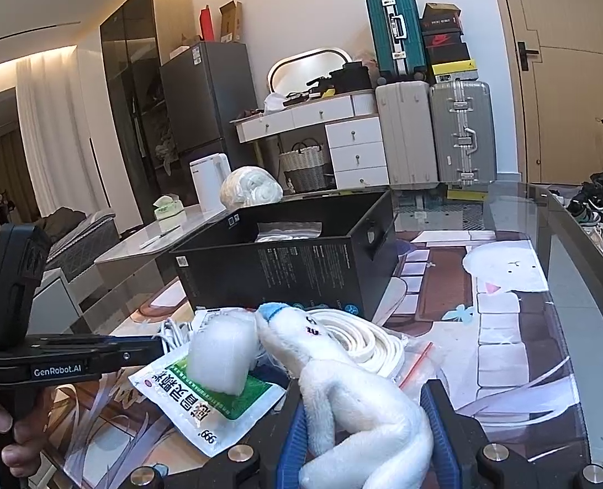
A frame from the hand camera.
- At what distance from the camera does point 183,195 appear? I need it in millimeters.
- 2793 mm
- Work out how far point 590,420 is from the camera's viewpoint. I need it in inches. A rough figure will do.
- 4 in
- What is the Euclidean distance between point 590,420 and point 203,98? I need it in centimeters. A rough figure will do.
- 261 cm
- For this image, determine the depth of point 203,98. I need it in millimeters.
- 2265 mm
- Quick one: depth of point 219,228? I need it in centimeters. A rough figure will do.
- 36 cm
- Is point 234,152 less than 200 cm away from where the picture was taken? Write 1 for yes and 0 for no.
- 0
